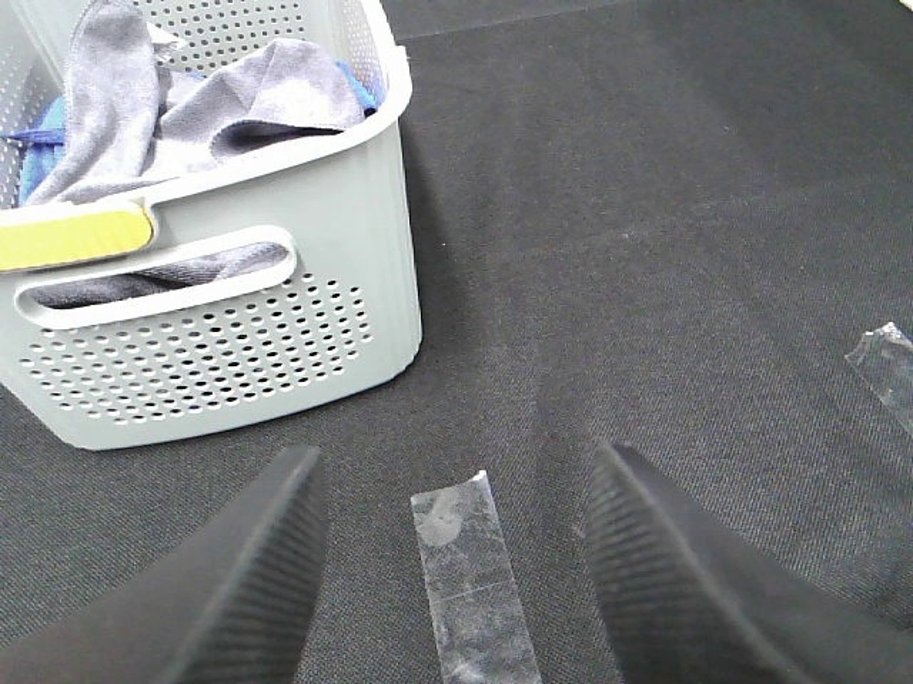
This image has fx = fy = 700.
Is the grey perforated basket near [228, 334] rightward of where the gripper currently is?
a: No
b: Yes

a

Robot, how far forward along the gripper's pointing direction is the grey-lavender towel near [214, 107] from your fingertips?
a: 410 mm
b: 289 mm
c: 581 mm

a

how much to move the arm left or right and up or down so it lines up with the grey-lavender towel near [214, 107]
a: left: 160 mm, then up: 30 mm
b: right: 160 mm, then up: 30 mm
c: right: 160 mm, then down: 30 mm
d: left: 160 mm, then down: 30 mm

a

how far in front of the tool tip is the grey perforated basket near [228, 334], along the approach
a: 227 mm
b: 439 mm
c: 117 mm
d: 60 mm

a

